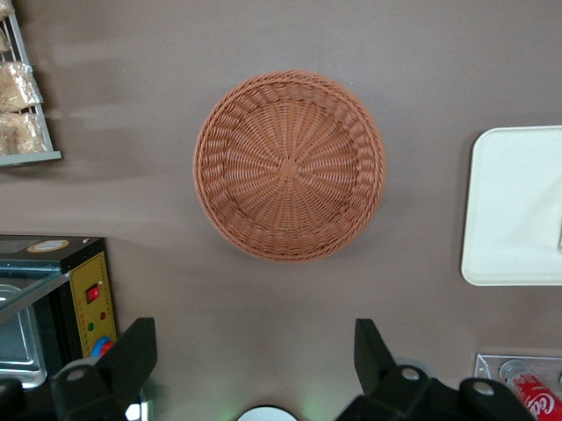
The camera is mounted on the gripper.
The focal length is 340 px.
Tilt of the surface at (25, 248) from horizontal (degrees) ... 89°
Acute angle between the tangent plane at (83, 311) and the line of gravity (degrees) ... 1°
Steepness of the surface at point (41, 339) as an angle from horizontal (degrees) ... 11°
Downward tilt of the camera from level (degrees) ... 75°
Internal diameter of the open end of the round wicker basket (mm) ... 275 mm
